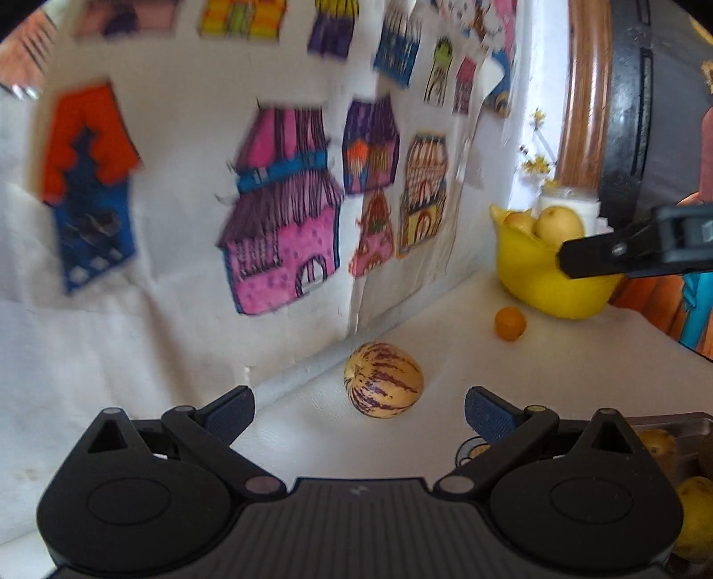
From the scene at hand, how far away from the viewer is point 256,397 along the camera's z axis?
0.662 ft

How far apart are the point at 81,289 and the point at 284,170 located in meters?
0.111

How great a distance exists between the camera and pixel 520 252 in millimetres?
351

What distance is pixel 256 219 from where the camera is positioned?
0.153 meters

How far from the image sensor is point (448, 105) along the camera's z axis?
9.52 inches

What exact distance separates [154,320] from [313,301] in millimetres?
99

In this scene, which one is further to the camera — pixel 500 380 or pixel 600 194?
pixel 600 194

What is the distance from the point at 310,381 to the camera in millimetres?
238

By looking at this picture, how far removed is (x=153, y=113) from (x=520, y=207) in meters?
0.508

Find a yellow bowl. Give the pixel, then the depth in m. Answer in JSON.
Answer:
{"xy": [542, 279], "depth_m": 0.337}

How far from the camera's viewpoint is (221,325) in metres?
0.157

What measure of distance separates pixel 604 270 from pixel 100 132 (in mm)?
219

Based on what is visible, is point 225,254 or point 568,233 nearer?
point 225,254

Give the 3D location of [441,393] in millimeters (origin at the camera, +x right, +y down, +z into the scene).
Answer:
(65, 67, 247)

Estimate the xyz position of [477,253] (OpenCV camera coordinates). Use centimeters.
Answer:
(16.4, -7.6, 43.5)

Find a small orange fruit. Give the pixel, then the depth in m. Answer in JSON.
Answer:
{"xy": [509, 323], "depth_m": 0.311}

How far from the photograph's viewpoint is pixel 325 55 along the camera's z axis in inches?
5.22

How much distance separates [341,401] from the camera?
8.98 inches

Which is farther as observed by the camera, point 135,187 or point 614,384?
point 614,384
